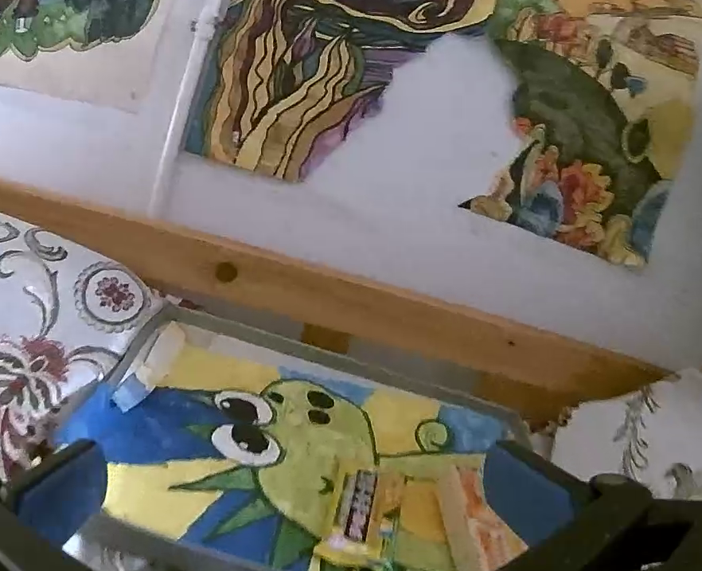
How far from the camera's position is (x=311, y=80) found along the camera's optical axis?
1.852ft

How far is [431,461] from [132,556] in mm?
266

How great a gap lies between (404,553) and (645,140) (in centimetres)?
50.1

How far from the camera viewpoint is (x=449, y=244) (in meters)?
0.61

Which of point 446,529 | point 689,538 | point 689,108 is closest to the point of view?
point 689,538

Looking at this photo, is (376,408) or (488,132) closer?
(376,408)

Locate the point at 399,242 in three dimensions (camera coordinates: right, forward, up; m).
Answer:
(0.050, 0.611, 0.045)

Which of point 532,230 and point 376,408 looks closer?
point 376,408

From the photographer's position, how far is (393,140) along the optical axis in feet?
1.92

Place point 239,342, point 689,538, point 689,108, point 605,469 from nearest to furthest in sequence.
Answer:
point 689,538, point 605,469, point 239,342, point 689,108

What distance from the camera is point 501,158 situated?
1.951 feet

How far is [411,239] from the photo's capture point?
24.04 inches

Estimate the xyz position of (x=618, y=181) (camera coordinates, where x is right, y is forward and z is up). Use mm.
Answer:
(300, 605, 116)

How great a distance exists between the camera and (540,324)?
0.64 metres

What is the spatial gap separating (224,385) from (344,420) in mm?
109

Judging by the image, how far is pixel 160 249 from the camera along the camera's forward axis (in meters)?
0.53

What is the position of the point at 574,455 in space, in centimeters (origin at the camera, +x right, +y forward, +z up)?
(20.5, 49.3, -15.1)

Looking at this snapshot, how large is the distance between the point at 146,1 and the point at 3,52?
0.17 m

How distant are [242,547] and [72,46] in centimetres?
51.4

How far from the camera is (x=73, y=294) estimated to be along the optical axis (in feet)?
1.39

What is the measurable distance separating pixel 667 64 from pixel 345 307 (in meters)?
0.46

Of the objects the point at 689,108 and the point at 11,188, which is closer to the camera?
the point at 11,188

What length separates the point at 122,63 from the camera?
1.791 feet
